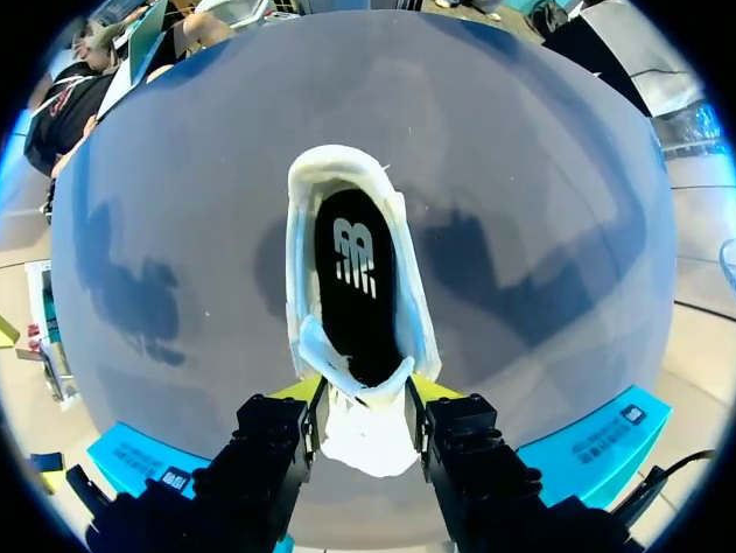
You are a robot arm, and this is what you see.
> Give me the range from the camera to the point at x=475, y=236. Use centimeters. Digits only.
22
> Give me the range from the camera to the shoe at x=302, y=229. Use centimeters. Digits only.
14
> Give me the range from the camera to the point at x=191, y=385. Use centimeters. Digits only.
23
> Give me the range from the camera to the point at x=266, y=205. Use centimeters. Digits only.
21
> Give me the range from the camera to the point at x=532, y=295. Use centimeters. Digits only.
22
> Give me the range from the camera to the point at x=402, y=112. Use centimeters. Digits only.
21
